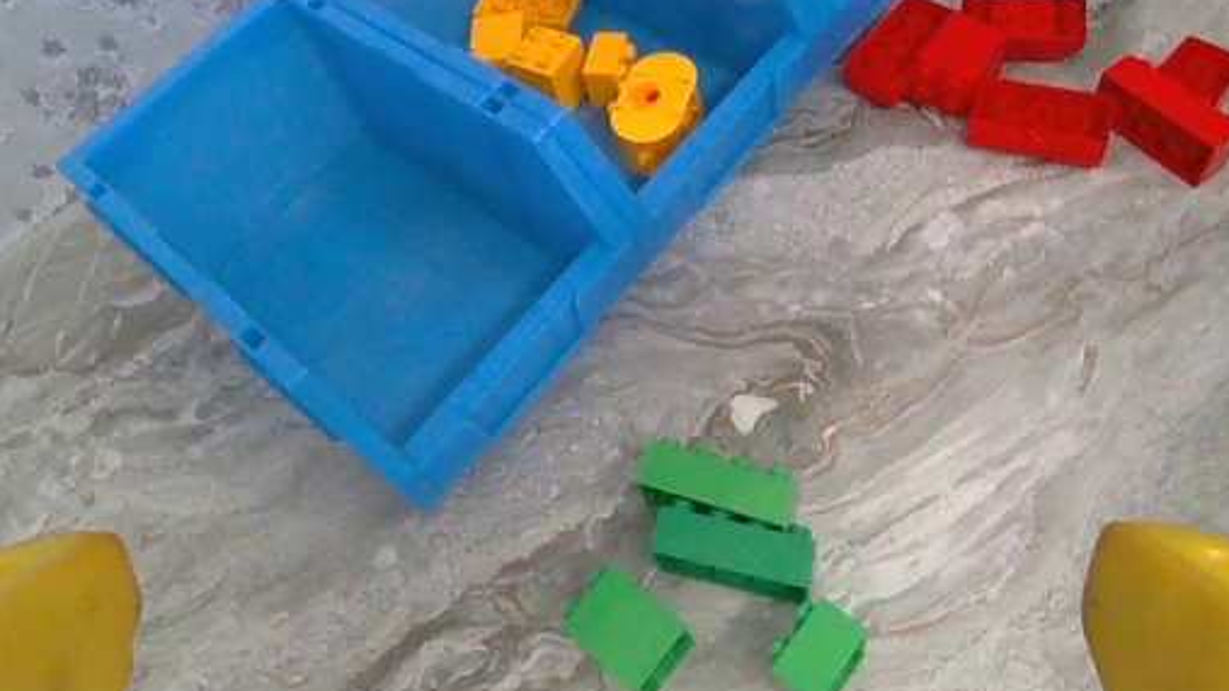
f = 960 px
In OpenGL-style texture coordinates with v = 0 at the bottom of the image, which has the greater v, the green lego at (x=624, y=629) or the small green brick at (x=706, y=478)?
the small green brick

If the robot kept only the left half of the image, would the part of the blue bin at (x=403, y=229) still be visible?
yes

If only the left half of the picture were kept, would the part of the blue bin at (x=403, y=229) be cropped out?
no

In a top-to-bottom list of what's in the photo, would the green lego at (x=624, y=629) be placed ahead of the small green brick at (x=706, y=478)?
no

